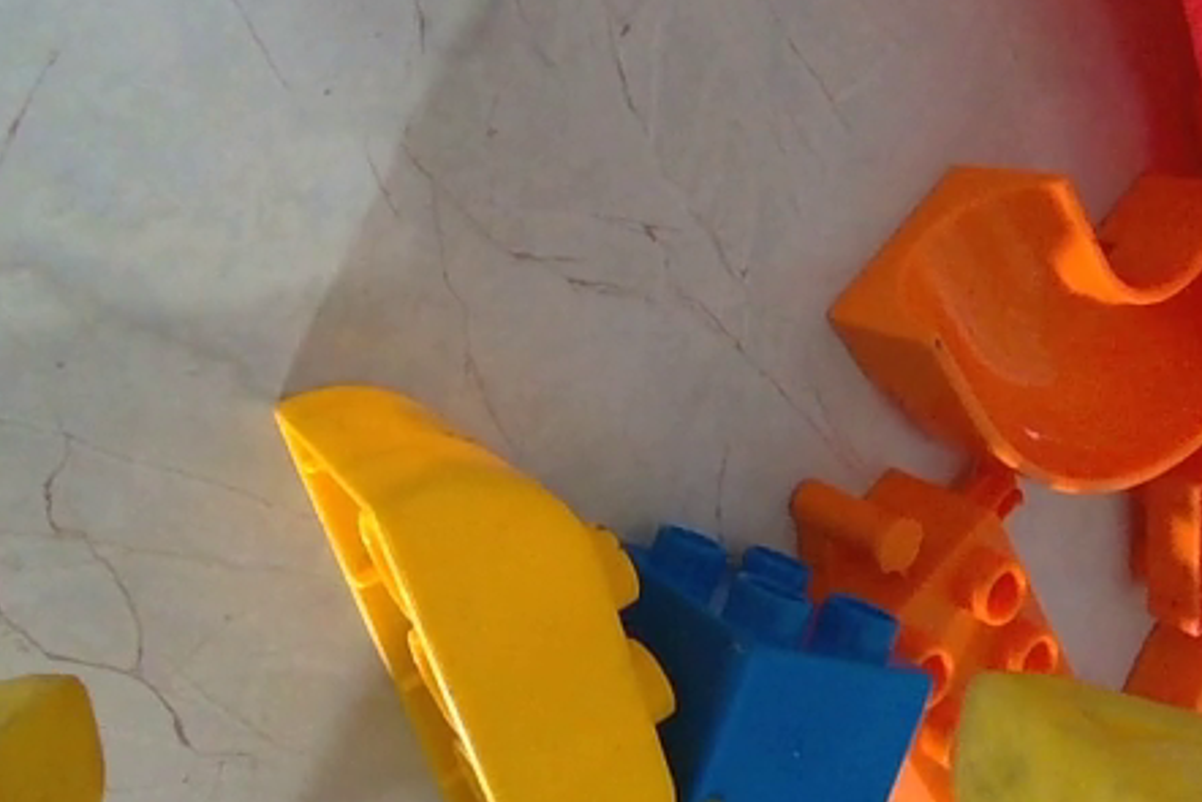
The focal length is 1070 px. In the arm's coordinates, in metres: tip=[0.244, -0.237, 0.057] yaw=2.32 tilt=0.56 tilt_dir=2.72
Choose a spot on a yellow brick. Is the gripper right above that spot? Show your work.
Yellow brick: at (474, 653)
Going straight down, the gripper lands at: (481, 691)
Offset right in the picture: about 0.000 m
Offset up in the picture: about 0.004 m
Picture right, in the arm's axes = (cos(yaw), sin(yaw)) = (cos(2.32), sin(2.32)) = (-0.681, 0.732)
Picture up, in the arm's axes = (-sin(yaw), cos(yaw)) = (-0.732, -0.681)
Move = offset right * picture right + offset up * picture up = 0.000 * (-0.681, 0.732) + 0.004 * (-0.732, -0.681) = (-0.003, -0.003) m
Goal = tip + move = (0.244, -0.237) + (-0.003, -0.003) = (0.241, -0.240) m
Length of the move = sqrt((-0.003)^2 + (-0.003)^2) = 0.004 m
Lined up (within 0.02 m)? 0.004 < 0.02, so yes
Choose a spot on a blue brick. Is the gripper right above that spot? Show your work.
Blue brick: at (776, 735)
Going straight down, the gripper lands at: (481, 691)
Offset right in the picture: about 0.037 m
Offset up in the picture: about -0.017 m
Picture right, in the arm's axes = (cos(yaw), sin(yaw)) = (cos(2.32), sin(2.32)) = (-0.681, 0.732)
Picture up, in the arm's axes = (-sin(yaw), cos(yaw)) = (-0.732, -0.681)
Move = offset right * picture right + offset up * picture up = 0.037 * (-0.681, 0.732) + (-0.017) * (-0.732, -0.681) = (-0.013, 0.039) m
Goal = tip + move = (0.244, -0.237) + (-0.013, 0.039) = (0.231, -0.198) m
Length of the move = sqrt((-0.013)^2 + 0.039^2) = 0.041 m
Lined up (within 0.02 m)? 0.041 >= 0.02, so no
